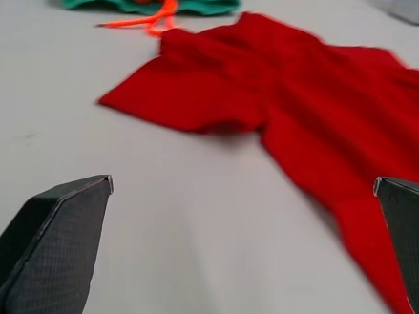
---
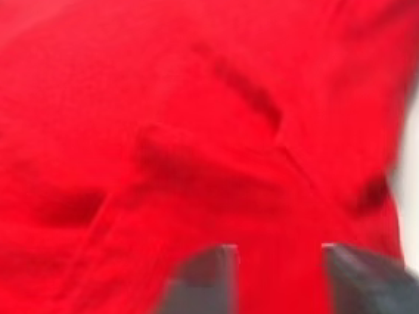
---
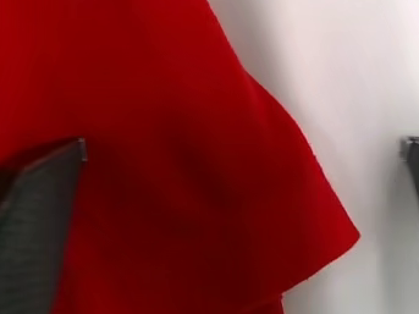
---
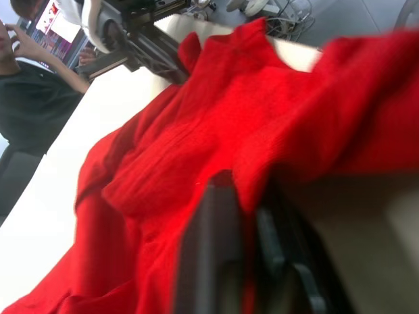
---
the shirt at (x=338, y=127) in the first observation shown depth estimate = 29 centimetres.
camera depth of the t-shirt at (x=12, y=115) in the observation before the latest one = 9 centimetres.
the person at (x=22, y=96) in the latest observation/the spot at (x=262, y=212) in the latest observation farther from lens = The person at (x=22, y=96) in the latest observation.
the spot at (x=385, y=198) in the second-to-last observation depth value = 10 centimetres.
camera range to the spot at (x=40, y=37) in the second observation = 28 centimetres.
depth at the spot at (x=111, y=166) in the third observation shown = 10 centimetres.
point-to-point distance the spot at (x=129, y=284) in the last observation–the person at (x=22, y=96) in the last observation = 101 centimetres.
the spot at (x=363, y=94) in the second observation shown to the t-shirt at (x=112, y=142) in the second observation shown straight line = 10 centimetres.
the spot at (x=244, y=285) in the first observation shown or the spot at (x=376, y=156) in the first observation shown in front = The spot at (x=244, y=285) in the first observation shown.
